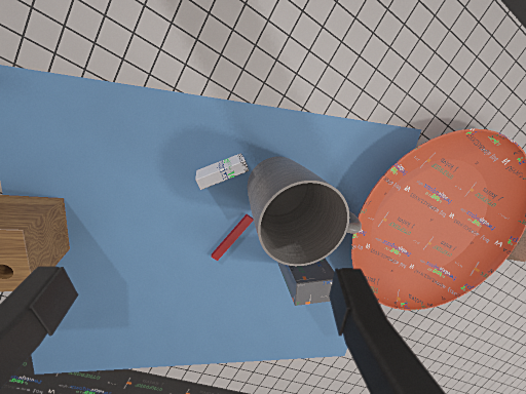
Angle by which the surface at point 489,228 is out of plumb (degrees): 66
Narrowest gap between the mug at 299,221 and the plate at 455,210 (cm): 2.5
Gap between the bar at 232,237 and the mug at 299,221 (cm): 1.3
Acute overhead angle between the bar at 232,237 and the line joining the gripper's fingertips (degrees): 50
